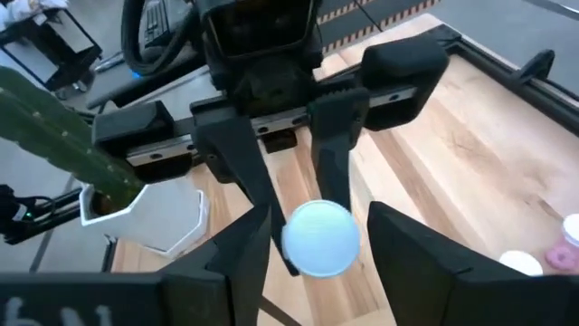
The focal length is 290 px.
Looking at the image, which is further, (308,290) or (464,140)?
(464,140)

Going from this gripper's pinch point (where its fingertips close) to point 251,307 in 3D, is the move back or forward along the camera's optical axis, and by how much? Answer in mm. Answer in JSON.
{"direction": "back", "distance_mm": 31}

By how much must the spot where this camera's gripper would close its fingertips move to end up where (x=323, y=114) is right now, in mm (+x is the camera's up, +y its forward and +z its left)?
(43, 41, -5)

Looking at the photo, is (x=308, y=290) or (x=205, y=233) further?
(x=205, y=233)

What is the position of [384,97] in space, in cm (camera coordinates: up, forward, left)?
(3.9, 17.3, -5.3)

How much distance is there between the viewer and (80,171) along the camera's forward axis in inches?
13.91

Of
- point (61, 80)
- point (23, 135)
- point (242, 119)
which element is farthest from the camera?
point (61, 80)

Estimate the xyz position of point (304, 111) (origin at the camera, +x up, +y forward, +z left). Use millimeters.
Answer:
(29, 167, -7)

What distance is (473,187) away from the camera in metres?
0.39

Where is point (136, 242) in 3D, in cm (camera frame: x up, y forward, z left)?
(-11.2, 42.2, 22.5)

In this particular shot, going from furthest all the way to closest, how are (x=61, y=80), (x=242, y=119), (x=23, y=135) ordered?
(x=61, y=80), (x=23, y=135), (x=242, y=119)

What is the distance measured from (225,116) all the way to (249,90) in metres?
0.02

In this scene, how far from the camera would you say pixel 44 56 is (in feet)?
9.50

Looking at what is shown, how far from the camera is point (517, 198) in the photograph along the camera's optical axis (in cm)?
35.8

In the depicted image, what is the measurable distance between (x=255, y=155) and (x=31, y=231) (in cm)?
74.2

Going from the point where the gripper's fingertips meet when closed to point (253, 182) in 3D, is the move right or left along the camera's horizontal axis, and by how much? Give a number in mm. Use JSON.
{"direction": "left", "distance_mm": 29}

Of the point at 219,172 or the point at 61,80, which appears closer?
the point at 219,172

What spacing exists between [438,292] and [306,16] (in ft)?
0.41

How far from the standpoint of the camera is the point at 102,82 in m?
1.07

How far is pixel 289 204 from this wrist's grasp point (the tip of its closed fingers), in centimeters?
36.1

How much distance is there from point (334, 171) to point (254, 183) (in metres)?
0.04

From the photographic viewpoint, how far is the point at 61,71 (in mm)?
2958

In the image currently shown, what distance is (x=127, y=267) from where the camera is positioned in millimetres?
492

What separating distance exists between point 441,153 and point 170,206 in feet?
1.31

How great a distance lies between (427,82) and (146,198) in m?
0.35

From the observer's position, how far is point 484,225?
351 millimetres

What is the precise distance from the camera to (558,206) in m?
0.34
